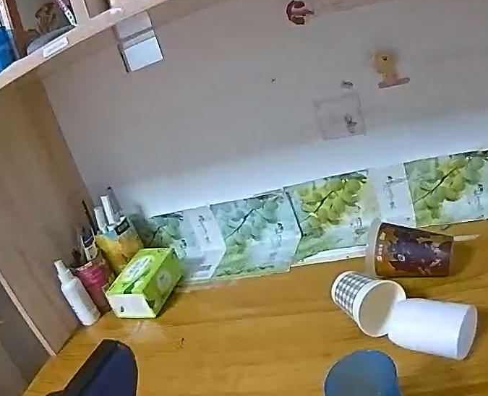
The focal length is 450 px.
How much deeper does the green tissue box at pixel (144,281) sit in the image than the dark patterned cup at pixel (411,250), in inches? 6.9 inches
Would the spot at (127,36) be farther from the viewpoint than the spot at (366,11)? Yes
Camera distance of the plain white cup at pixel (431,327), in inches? 16.5 inches
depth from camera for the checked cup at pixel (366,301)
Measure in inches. 19.0 inches
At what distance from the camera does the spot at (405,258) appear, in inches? 21.3 inches
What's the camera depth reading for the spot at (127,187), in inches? 33.9 inches
